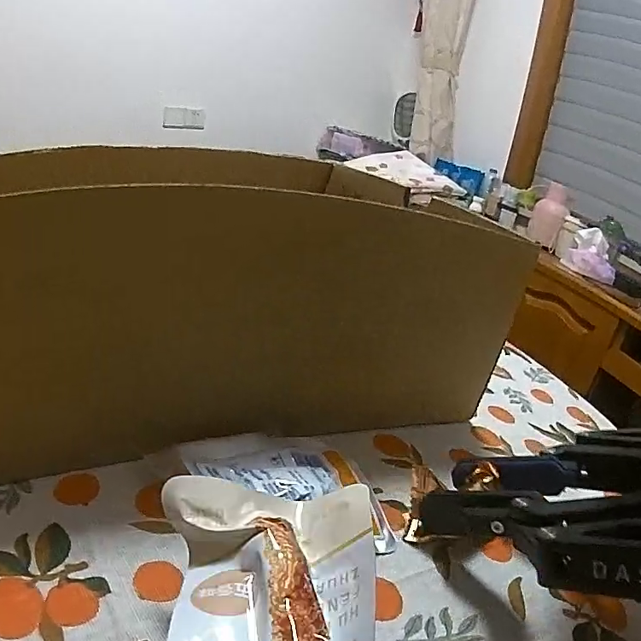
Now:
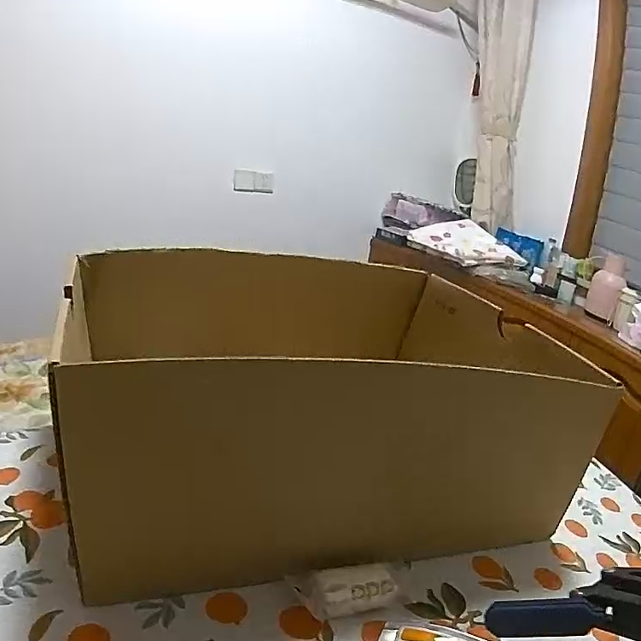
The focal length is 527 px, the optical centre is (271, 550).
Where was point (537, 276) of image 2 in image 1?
[476, 205]
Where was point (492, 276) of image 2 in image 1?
[430, 205]
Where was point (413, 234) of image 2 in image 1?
[348, 165]
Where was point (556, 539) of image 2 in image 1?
[476, 423]
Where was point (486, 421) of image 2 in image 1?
[369, 264]
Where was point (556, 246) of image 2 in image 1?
[497, 176]
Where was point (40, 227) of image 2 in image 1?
out of view
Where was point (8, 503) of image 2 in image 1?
out of view
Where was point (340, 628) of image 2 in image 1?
hidden
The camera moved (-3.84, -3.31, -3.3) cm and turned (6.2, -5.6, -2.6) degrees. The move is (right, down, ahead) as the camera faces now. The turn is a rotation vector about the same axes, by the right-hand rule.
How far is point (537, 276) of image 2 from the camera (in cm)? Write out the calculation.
In image 1: (476, 205)
Lens distortion: too large to triangulate
Estimated depth ≈ 150.2 cm
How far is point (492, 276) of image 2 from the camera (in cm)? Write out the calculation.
In image 1: (430, 205)
Lens distortion: too large to triangulate
Estimated depth ≈ 154.4 cm
